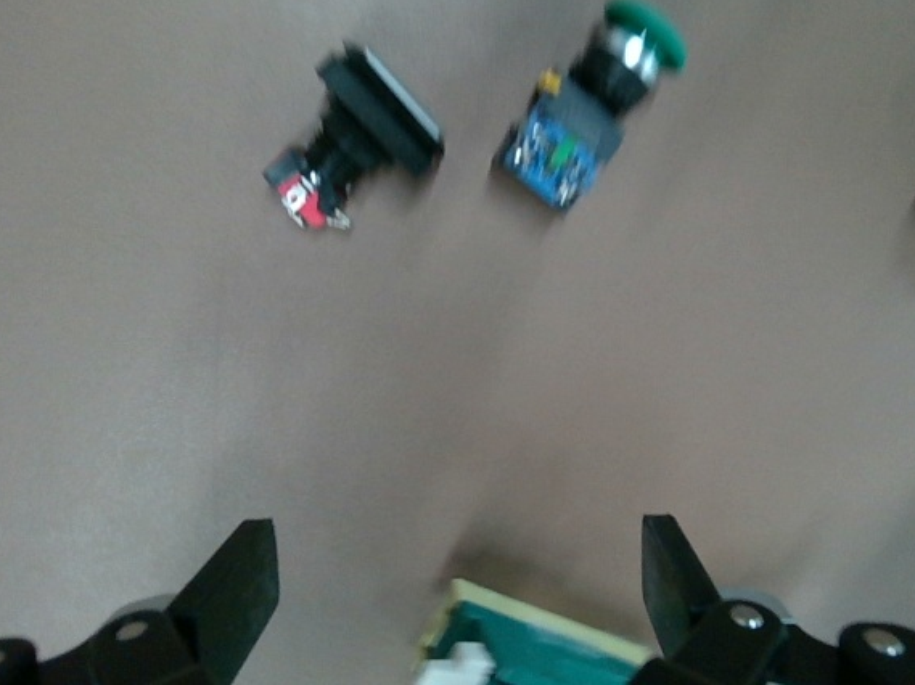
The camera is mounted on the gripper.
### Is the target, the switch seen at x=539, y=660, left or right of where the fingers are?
right

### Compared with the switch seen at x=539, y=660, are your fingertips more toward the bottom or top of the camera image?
top

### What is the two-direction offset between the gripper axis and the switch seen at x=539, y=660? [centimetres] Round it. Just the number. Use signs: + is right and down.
[3, 11]

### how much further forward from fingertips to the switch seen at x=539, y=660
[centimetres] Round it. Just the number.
10

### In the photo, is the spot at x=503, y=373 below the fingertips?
no

